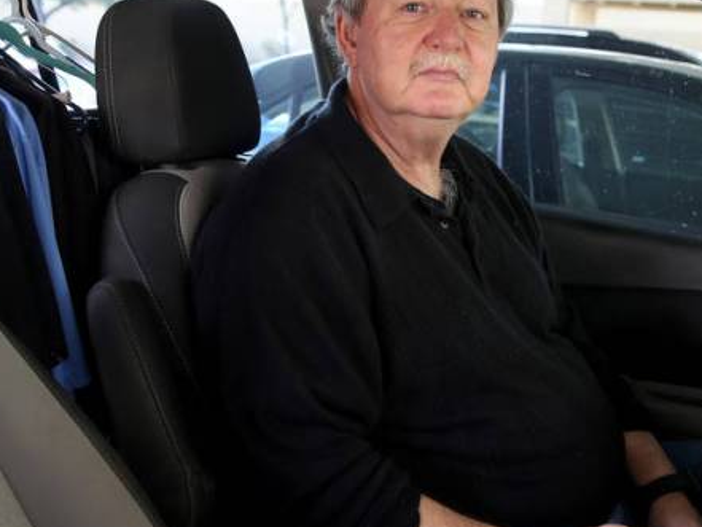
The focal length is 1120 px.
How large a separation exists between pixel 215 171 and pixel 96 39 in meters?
0.29

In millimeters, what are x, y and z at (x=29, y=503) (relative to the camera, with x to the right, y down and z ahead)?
(-323, 242, 1126)

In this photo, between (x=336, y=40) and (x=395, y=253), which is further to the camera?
(x=336, y=40)

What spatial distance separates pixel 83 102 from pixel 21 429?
4.62 ft

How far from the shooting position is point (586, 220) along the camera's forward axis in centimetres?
252

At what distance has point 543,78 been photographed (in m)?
2.62

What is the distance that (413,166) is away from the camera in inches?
68.1

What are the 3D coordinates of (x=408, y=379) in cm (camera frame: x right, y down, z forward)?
(8, 16, 155)

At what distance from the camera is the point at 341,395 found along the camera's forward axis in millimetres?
1449

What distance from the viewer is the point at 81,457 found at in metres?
1.18

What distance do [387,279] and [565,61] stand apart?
1.24 metres

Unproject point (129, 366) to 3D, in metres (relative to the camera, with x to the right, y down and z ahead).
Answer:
(-0.28, 0.13, 1.43)

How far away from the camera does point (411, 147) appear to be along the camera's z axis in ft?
5.60

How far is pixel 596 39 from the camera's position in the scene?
2648 mm

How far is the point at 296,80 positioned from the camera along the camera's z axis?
9.74 ft

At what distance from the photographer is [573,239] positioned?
2.50 meters

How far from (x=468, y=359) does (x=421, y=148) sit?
34cm

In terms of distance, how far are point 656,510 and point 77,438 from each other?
3.20ft

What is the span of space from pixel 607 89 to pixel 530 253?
84 cm

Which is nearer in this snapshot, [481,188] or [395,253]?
[395,253]
